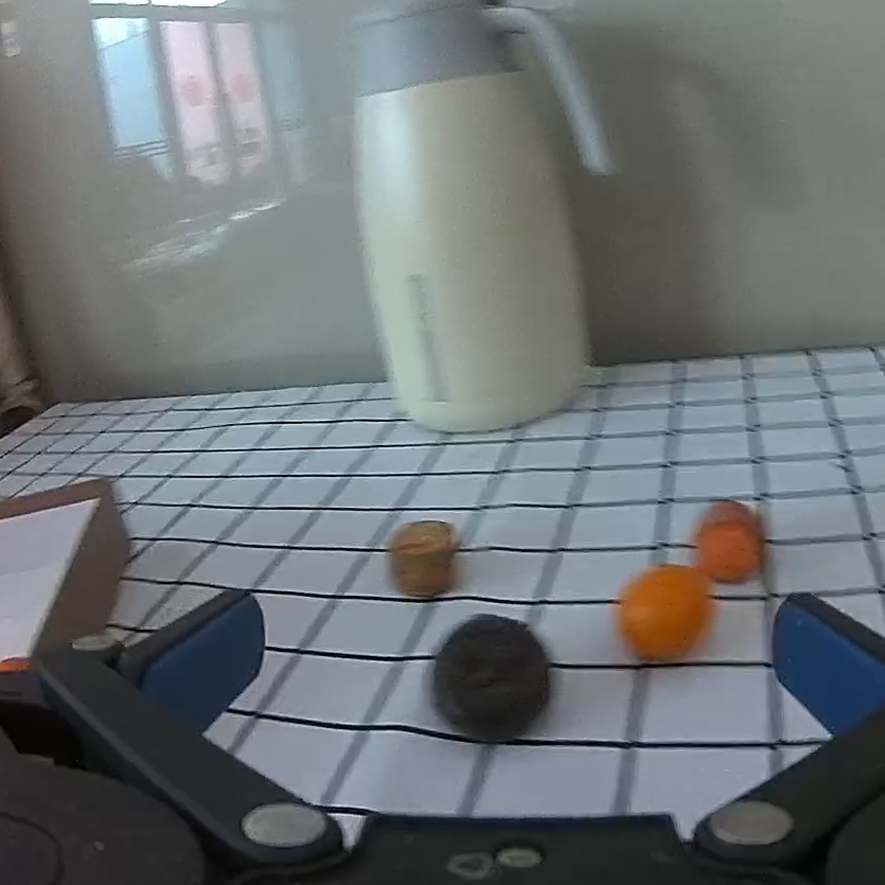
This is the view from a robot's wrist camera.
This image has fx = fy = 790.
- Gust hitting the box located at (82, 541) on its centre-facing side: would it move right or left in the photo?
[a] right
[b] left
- b
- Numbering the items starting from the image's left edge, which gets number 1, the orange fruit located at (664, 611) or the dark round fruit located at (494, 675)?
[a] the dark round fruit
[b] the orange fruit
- a
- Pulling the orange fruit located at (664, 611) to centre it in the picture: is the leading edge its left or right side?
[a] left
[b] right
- a
